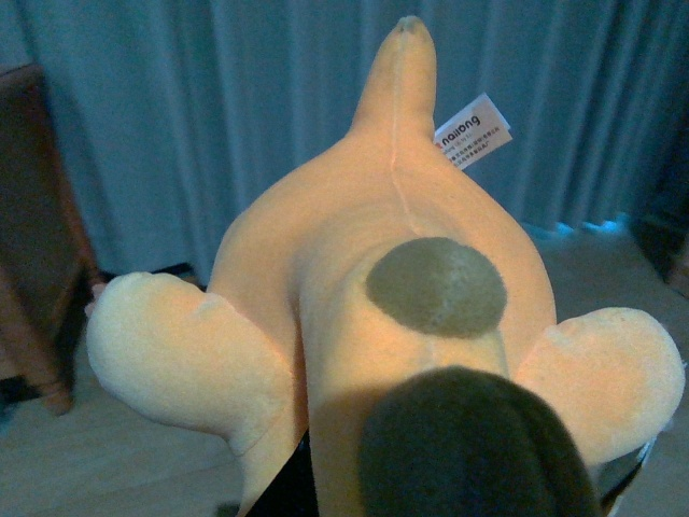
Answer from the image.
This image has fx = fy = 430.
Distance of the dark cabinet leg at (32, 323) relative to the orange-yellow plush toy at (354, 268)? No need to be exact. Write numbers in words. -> Thirty-one inches
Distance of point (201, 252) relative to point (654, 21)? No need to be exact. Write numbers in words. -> Forty-six inches
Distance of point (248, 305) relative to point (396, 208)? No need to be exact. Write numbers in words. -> Two inches
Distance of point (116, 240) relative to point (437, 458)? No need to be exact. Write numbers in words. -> Forty-three inches
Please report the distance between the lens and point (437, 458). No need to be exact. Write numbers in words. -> Two inches
